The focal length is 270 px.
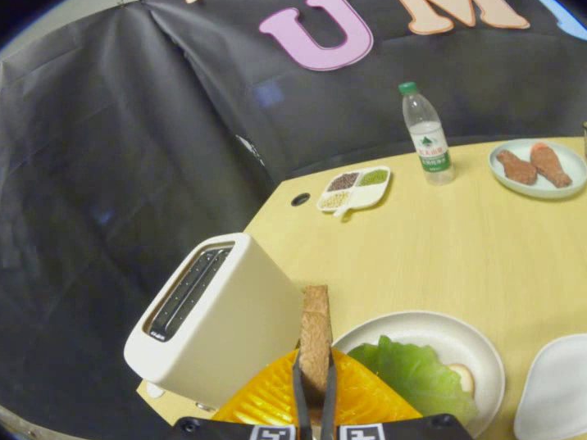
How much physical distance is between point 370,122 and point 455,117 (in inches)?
9.61

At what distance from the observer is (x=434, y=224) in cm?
39.4

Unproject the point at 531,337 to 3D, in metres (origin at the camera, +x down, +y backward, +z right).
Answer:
(0.134, -0.172, 0.252)

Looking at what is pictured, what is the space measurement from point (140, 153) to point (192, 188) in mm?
220

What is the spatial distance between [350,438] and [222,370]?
8.66 inches

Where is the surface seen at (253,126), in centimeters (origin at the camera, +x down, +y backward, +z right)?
(-36.0, -84.6, -13.7)

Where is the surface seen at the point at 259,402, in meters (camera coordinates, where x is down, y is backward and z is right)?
(0.078, -0.078, -0.015)

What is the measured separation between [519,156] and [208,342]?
63.4 centimetres

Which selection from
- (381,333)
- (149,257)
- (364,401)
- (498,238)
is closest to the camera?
(364,401)

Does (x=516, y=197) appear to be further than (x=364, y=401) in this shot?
Yes

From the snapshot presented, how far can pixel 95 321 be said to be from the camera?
1.720ft

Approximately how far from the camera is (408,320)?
0.259 metres

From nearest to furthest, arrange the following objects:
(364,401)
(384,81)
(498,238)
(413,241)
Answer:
(364,401), (498,238), (413,241), (384,81)

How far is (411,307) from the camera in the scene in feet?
0.963

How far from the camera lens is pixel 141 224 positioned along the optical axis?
69.9cm

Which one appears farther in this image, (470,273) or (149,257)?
(149,257)

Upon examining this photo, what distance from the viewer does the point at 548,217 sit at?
27.2cm

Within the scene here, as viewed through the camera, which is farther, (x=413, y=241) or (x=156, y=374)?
(x=413, y=241)

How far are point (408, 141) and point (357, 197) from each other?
32.9 centimetres

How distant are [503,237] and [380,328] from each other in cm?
23.9

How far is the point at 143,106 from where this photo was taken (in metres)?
0.685

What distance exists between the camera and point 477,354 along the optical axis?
0.187 metres

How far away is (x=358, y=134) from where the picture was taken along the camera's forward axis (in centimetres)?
74.9
